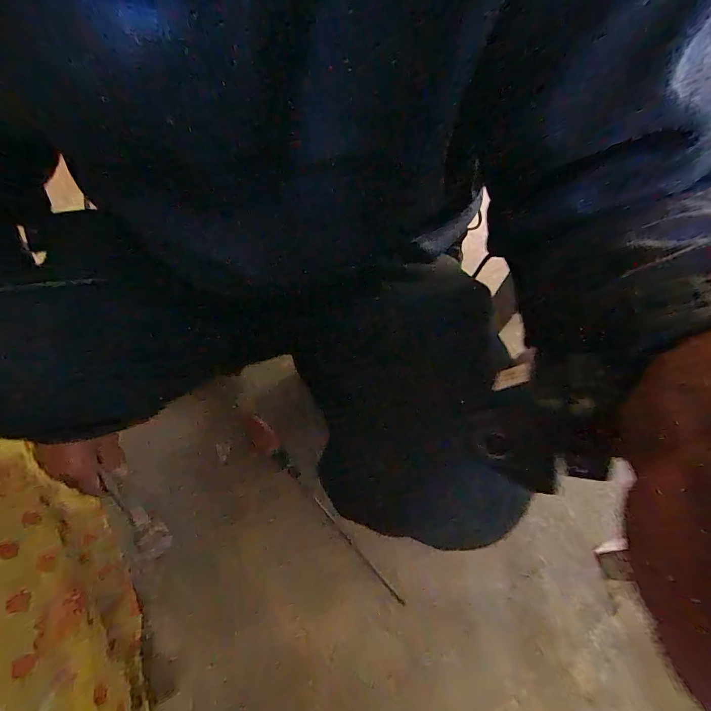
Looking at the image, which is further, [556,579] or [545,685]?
[556,579]

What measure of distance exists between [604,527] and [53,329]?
2.441ft

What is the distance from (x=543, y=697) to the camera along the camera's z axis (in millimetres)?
467

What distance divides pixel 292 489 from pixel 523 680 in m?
0.39

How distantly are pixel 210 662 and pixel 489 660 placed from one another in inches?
14.48

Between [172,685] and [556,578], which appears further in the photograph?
[556,578]

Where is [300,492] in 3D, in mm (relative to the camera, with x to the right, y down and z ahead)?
(-85, 212, 573)

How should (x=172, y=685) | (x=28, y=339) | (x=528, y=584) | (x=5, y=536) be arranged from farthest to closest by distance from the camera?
(x=528, y=584) → (x=172, y=685) → (x=5, y=536) → (x=28, y=339)

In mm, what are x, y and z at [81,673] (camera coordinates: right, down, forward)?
(-258, 299, 348)

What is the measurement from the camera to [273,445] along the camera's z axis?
22.54 inches

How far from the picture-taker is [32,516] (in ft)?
1.32

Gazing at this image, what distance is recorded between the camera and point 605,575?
534 mm

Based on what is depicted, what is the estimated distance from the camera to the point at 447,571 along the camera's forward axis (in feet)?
1.78

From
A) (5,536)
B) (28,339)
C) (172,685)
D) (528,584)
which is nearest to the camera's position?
(28,339)

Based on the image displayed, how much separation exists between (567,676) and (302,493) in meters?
0.42

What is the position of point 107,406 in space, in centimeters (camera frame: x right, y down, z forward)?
(-24.8, 5.1, 37.1)

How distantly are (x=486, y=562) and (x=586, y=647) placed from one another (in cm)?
15.0

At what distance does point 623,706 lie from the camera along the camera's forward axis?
0.46 meters

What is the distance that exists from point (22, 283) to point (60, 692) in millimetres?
365

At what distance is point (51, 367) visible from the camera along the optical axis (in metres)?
0.34

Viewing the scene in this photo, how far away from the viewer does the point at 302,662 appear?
50.5 centimetres

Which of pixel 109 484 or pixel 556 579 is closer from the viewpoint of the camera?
pixel 109 484

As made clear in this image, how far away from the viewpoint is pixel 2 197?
31.2 centimetres
